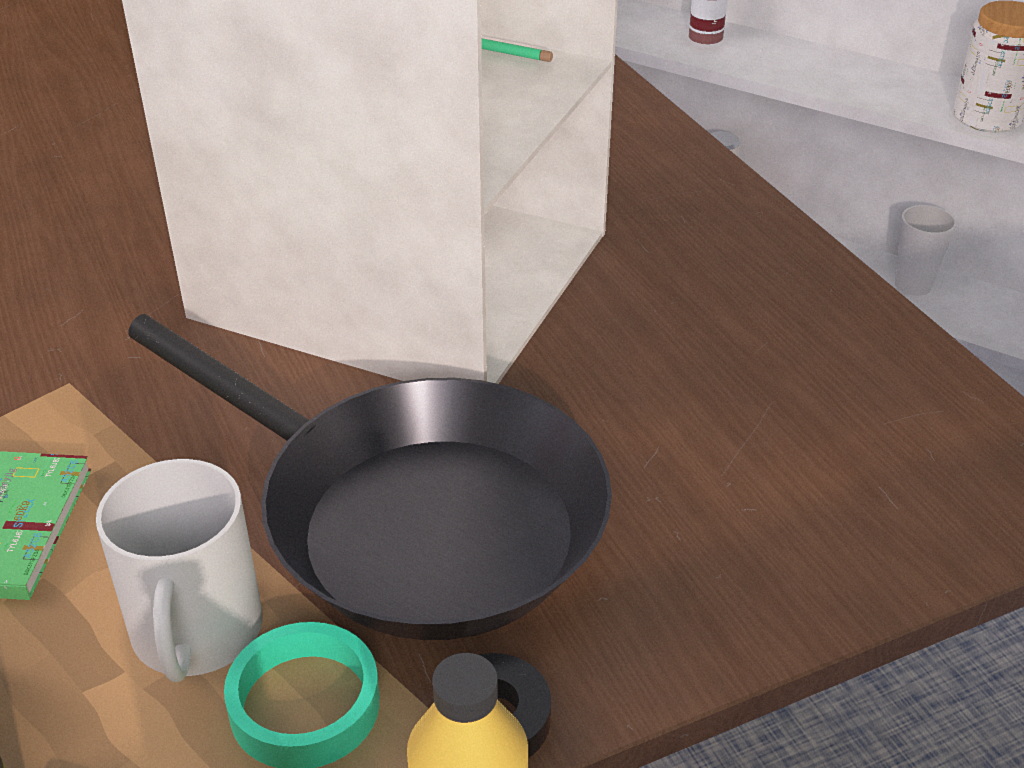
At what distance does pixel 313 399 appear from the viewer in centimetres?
102.9

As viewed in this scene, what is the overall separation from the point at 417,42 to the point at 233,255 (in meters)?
0.28

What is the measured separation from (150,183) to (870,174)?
1062 millimetres

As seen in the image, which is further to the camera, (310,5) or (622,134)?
(622,134)

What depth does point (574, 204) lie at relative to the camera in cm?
120.1

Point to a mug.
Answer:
[186, 582]

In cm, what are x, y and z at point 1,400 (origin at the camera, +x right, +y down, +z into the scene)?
(-40.7, 1.3, 102.8)

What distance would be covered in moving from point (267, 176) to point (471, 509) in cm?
29.6

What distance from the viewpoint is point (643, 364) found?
41.84 inches

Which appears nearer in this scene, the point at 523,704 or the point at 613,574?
the point at 523,704

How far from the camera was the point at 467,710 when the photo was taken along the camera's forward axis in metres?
0.59

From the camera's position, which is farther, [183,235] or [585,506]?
[183,235]

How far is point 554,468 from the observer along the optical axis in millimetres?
947

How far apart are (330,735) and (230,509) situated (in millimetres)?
161

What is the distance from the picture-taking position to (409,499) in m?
0.94

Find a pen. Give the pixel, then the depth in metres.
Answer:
[516, 50], 1.097 metres

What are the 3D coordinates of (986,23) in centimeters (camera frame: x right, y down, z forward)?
(56.5, -42.9, 153.3)

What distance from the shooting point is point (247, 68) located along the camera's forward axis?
91.9 cm

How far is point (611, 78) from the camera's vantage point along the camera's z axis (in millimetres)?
1107
